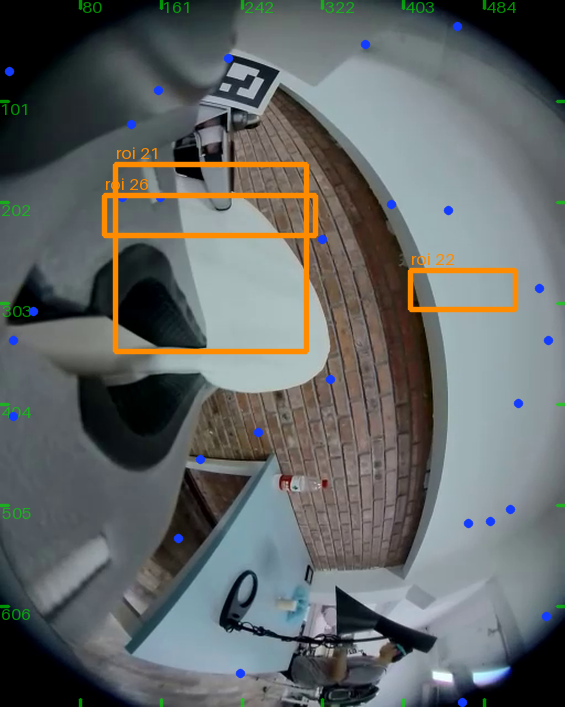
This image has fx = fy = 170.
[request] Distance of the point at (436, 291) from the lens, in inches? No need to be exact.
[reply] Approximately 15 inches.
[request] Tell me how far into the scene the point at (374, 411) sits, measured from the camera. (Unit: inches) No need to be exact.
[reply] Approximately 22 inches.
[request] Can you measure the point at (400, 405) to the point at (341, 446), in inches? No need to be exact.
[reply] Approximately 11 inches.
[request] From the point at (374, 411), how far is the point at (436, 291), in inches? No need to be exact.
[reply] Approximately 18 inches.
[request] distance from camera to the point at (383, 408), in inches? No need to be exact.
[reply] Approximately 22 inches.
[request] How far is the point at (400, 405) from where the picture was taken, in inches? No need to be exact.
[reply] Approximately 21 inches.
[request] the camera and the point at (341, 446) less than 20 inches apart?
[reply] No.
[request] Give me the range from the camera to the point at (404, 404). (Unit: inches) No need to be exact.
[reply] Approximately 21 inches.
